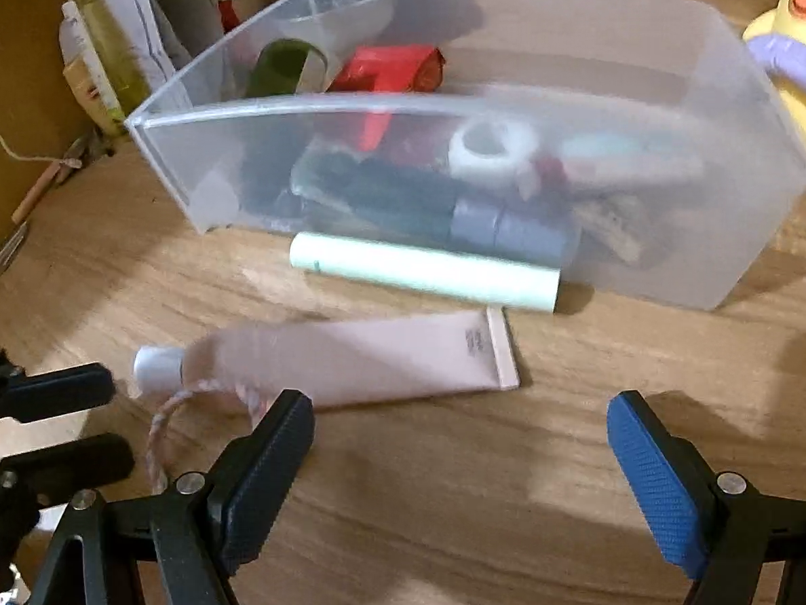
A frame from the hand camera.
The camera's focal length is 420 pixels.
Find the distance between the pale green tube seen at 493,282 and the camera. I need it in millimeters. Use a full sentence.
The distance between the lens and the pale green tube seen at 493,282 is 144 mm.
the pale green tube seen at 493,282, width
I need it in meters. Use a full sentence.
The real width of the pale green tube seen at 493,282 is roughly 0.015 m.
